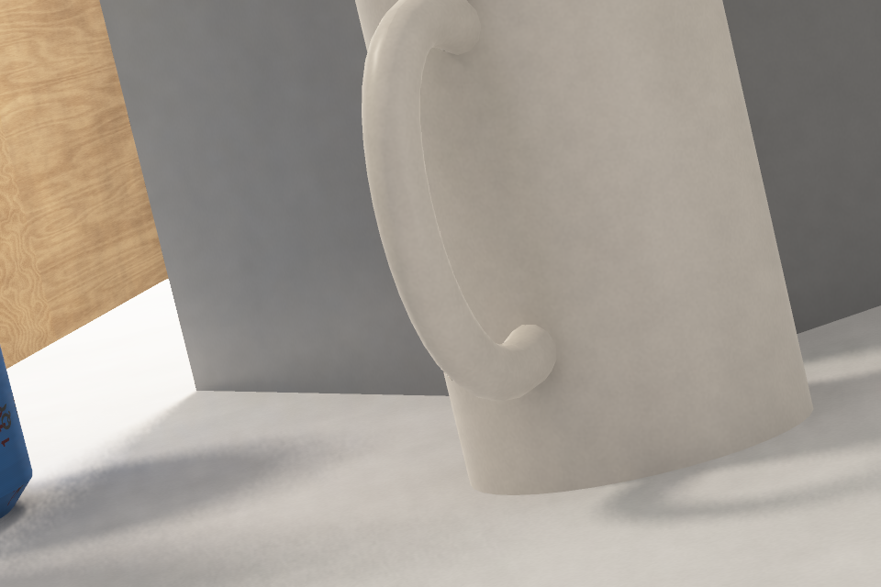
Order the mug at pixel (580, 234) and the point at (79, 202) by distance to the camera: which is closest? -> the mug at pixel (580, 234)
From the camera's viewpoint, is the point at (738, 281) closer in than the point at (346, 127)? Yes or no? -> yes
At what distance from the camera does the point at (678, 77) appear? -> 50.6 cm
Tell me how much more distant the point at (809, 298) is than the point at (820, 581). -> 22.6 cm
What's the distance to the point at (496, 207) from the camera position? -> 50.6 cm
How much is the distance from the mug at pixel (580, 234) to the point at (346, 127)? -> 17.1 cm
